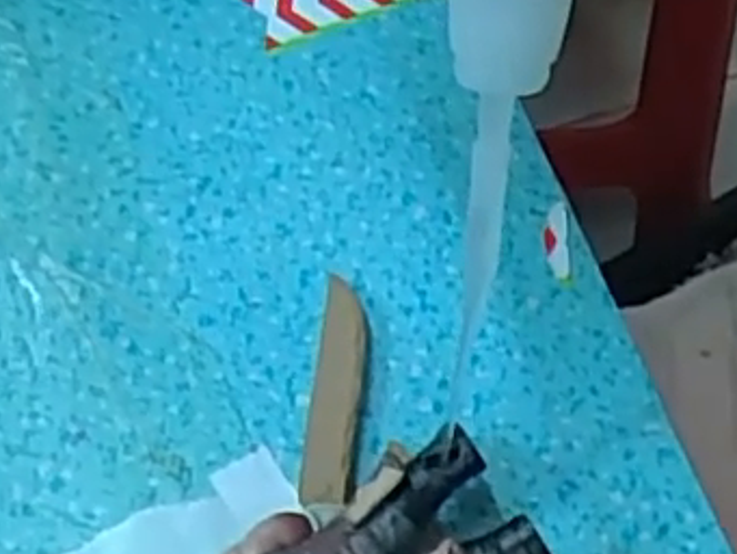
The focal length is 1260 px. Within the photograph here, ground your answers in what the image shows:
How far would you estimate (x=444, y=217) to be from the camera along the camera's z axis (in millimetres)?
246

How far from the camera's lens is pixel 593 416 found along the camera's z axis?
0.226 meters

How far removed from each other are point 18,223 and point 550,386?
0.345ft

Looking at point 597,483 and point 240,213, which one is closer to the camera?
point 597,483

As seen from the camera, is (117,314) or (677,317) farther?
(677,317)

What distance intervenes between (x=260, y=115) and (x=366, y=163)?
0.96 inches

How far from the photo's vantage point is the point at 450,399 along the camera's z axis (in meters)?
0.227

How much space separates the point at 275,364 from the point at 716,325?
0.212 metres

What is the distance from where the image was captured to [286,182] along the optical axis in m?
0.250

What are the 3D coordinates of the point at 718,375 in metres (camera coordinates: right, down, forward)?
(0.108, 0.030, 0.381)

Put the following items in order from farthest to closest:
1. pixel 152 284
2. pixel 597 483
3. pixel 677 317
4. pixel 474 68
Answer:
pixel 677 317 > pixel 152 284 > pixel 597 483 > pixel 474 68

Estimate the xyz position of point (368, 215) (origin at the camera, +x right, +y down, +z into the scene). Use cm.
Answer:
(0.0, -1.2, 24.6)

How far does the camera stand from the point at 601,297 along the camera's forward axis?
238mm

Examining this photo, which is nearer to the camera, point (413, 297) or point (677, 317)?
point (413, 297)

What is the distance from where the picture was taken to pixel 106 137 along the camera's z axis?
256mm

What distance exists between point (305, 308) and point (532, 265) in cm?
4.4

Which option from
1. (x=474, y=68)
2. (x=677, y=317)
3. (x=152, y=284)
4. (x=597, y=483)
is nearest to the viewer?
(x=474, y=68)

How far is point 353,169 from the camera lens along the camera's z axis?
251 mm

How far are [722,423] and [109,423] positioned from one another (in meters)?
0.211

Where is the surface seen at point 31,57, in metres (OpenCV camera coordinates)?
(-0.068, -0.044, 0.267)

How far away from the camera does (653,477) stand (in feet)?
0.718

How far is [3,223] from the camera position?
24.6cm

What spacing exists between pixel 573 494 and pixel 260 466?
0.182ft
